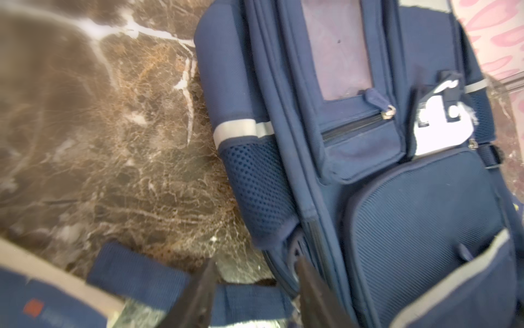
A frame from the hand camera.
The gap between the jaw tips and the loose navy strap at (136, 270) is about 8.2 centimeters.
